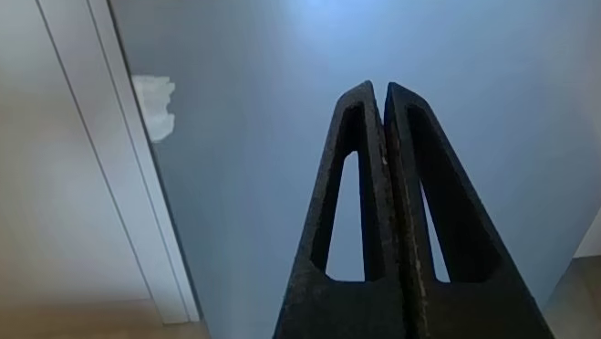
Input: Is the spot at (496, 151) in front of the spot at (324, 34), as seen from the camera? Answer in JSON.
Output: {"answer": false}
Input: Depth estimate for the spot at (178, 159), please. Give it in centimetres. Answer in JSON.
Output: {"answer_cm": 69.4}
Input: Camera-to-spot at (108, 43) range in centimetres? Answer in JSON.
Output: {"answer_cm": 66.5}
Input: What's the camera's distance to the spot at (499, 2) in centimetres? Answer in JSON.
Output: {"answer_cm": 55.9}
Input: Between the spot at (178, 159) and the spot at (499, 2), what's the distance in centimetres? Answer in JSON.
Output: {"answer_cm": 39.5}
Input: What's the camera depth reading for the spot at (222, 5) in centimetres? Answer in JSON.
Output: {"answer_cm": 54.1}
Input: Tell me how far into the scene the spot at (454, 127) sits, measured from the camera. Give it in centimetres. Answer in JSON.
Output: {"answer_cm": 68.8}
